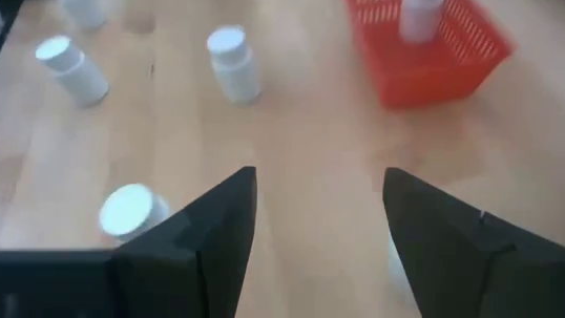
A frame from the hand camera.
Operator: Reading the camera's view from left to right, is the gripper reached after the white cap at column 58, row 51?
Robot: yes
Operator: To get the white cap at column 58, row 51 more centred, should the arm rotate the camera a bit left?
Robot: yes
